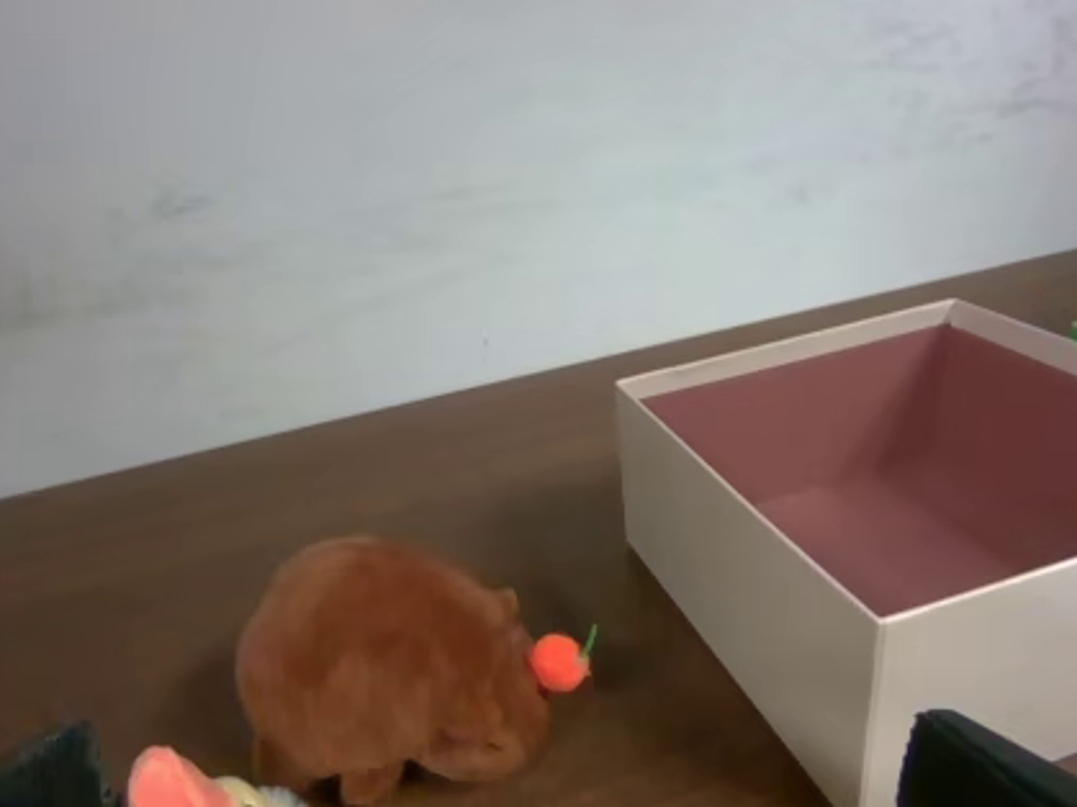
Input: Please work out how wide the brown plush located at (384, 646) is. I need it in cm.
Output: 10.5 cm.
Input: What's the range from the camera to the brown plush located at (384, 646) in cm?
Output: 28.3 cm.
